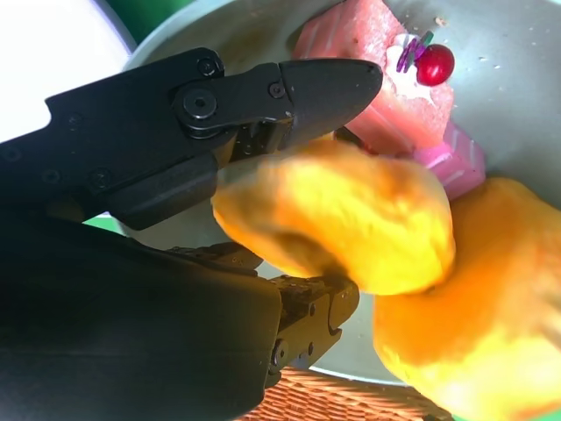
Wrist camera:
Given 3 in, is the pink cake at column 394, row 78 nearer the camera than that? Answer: no
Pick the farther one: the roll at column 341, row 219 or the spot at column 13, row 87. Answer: the spot at column 13, row 87
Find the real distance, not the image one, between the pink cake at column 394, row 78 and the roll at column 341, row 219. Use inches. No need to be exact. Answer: 2 in
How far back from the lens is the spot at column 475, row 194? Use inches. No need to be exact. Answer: 7 in
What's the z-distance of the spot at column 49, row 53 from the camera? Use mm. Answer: 204 mm
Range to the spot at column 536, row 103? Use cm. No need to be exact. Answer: 16 cm
